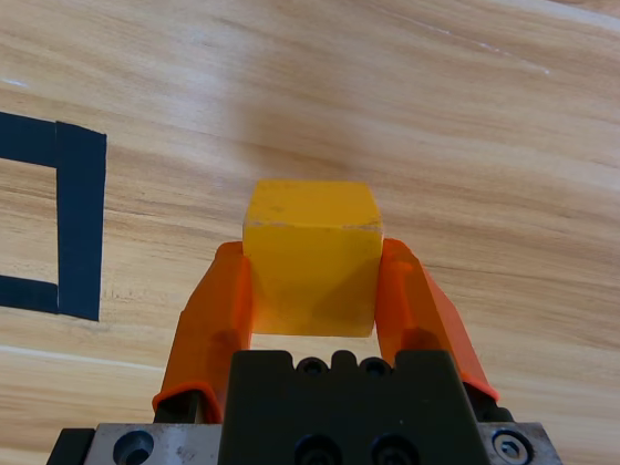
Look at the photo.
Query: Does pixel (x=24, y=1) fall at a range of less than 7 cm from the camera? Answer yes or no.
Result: No.
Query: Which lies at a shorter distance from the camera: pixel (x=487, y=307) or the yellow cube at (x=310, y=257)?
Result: yellow cube at (x=310, y=257)
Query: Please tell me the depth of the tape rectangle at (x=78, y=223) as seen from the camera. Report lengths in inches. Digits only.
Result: 8
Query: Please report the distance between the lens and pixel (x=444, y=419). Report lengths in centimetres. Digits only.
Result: 7
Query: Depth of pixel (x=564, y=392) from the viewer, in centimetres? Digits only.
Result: 28
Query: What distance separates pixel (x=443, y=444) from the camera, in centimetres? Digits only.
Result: 7
